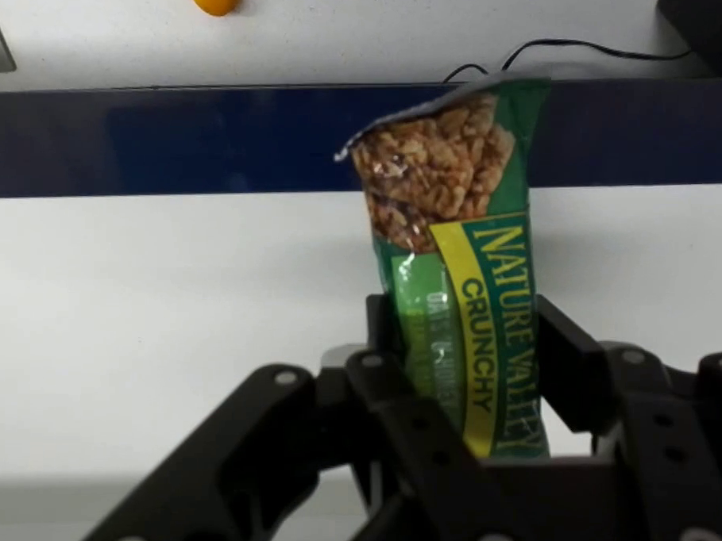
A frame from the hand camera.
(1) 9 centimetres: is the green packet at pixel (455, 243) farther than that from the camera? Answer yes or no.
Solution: yes
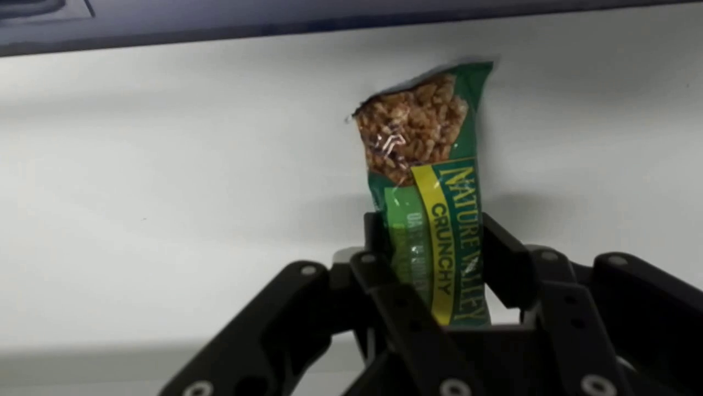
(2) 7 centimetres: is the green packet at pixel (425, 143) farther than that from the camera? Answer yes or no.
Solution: yes
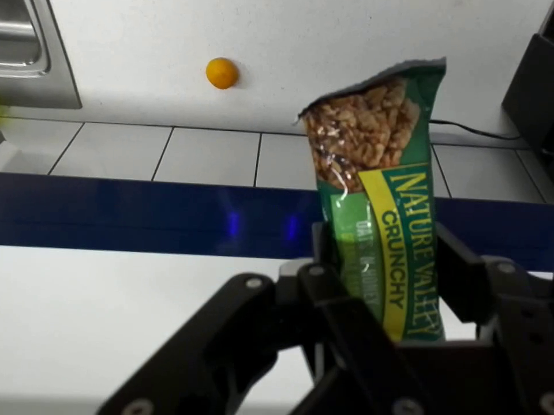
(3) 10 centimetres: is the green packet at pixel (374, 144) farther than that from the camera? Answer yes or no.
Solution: yes
